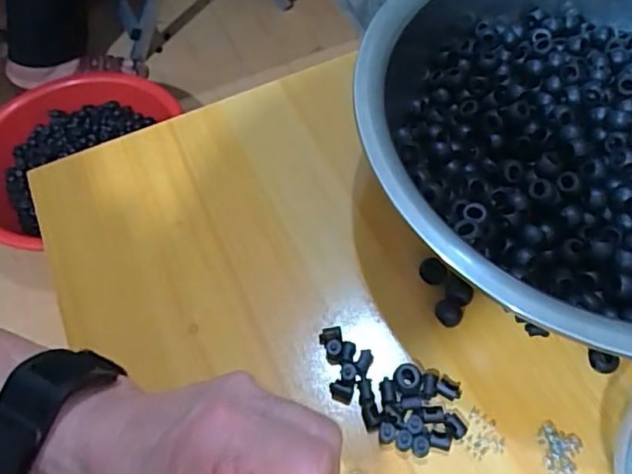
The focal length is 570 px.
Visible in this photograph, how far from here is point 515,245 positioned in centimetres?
33.9

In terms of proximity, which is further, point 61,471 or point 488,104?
point 488,104

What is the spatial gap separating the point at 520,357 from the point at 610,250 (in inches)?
3.49

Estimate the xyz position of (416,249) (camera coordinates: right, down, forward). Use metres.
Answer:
(0.075, 0.007, 0.410)

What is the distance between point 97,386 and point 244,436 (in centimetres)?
9.1

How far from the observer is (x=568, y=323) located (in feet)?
0.87

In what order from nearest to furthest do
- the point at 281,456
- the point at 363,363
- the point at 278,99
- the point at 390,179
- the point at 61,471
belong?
the point at 281,456 < the point at 61,471 < the point at 390,179 < the point at 363,363 < the point at 278,99

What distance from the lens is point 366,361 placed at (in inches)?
14.26

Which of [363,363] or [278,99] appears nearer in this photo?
[363,363]

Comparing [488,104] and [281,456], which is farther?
[488,104]

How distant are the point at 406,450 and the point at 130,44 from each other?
105.4 cm

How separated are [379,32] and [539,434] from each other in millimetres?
270

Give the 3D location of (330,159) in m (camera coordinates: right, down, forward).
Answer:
(0.014, -0.062, 0.435)

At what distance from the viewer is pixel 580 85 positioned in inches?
14.53

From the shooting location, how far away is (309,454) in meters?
0.24

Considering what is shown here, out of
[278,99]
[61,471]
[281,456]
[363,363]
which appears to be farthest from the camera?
[278,99]

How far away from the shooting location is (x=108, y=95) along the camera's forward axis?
40.45 inches

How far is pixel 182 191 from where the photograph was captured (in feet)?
1.44

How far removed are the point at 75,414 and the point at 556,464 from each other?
0.838 feet

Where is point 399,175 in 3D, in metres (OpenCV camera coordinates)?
(0.049, -0.036, 0.316)

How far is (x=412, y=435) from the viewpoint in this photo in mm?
337

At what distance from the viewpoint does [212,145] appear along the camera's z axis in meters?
0.46

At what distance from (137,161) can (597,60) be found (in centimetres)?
35.1
